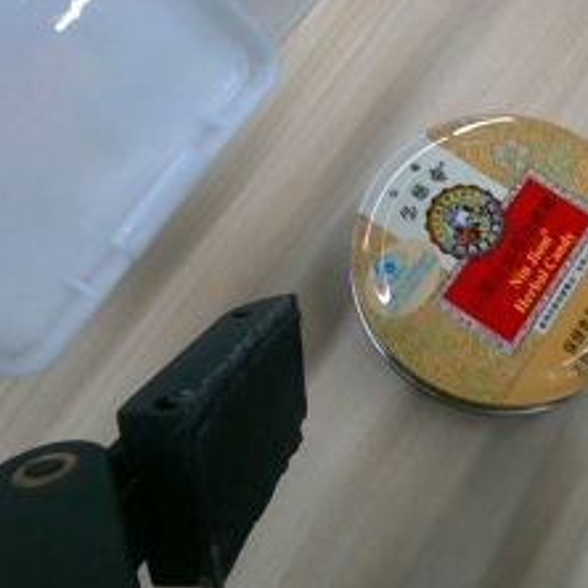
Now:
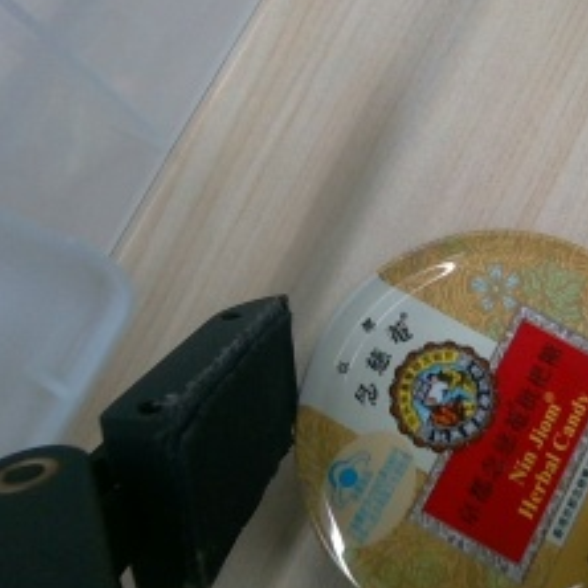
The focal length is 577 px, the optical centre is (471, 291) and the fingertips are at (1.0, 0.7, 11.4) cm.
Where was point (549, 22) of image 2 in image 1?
[565, 5]
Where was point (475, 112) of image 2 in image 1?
[502, 60]
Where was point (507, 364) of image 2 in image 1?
[515, 205]
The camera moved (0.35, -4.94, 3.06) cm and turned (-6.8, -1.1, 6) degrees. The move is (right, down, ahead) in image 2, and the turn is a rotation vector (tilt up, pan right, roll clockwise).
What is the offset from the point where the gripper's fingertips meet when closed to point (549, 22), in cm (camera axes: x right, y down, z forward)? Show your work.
Same point in image 1: (565, 5)
Lens distortion: small
With the camera's turn undone = (565, 5) rotated by (6.8, 1.1, -6) degrees = (547, -97)
Disparity in y = -97 − 22 = -119 px
Pixels from centre = -97 − 291 = -388 px
Depth = (focal length × move down − pixels from centre × move ahead) / disparity = (577 × (-4.94) − (-388) × 3.06) / (-119) = (-2850.38 − (-1187.28)) / (-119) = -1663.1 / (-119) = 14.0 cm
Right of the camera = (x − centre x) × depth / focal length = (549 − 471) × 14.0 / 577 = 1.9 cm
Down from the camera = (y − centre y) × depth / focal length = (22 − 291) × 14.0 / 577 = -6.5 cm
Offset = (right, down, depth) − fingertips = (1.9, -6.5, 14.0) − (1.0, 0.7, 11.4) = (0.9, -7.2, 2.6) cm
Would the fingertips close on that exact spot? no
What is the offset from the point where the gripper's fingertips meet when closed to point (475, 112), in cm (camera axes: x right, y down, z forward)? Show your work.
Same point in image 1: (502, 60)
Lens distortion: small
With the camera's turn undone = (502, 60) rotated by (6.8, 1.1, -6) degrees = (486, -27)
Disparity in y = -27 − 112 = -139 px
Pixels from centre = -27 − 291 = -318 px
Depth = (focal length × move down − pixels from centre × move ahead) / disparity = (577 × (-4.94) − (-318) × 3.06) / (-139) = (-2850.38 − (-973.08)) / (-139) = -1877.3 / (-139) = 13.5 cm
Right of the camera = (x − centre x) × depth / focal length = (475 − 471) × 13.5 / 577 = 0.1 cm
Down from the camera = (y − centre y) × depth / focal length = (112 − 291) × 13.5 / 577 = -4.2 cm
Offset = (right, down, depth) − fingertips = (0.1, -4.2, 13.5) − (1.0, 0.7, 11.4) = (-0.9, -4.9, 2.1) cm
Would the fingertips close on that exact spot? no
